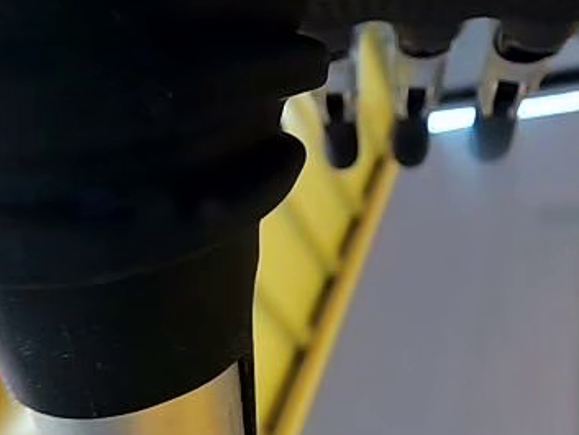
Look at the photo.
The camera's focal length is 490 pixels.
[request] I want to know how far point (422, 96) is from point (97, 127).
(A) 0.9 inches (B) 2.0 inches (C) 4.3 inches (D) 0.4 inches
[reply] (C) 4.3 inches
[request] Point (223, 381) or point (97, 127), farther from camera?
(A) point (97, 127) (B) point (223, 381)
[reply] (B) point (223, 381)
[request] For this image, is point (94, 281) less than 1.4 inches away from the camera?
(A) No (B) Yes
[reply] (A) No
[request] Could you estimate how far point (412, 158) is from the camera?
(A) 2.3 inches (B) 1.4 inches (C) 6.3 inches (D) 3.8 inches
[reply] (C) 6.3 inches
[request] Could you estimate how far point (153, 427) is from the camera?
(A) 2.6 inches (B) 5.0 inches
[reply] (A) 2.6 inches
